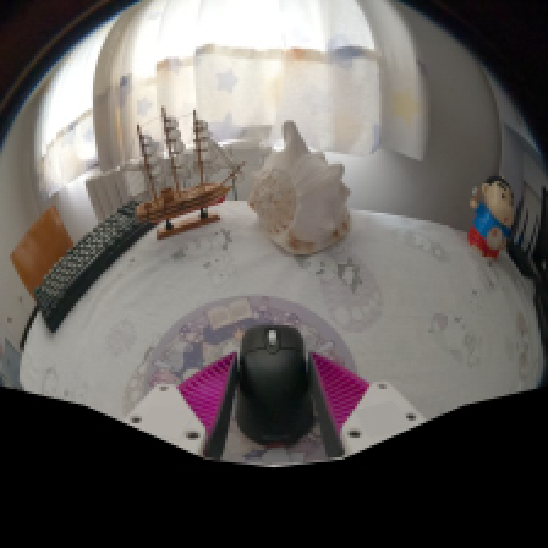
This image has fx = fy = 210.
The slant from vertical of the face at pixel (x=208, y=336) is 89°.
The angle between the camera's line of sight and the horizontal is 44°.
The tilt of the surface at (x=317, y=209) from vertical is 10°.
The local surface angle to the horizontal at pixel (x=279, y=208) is 80°.
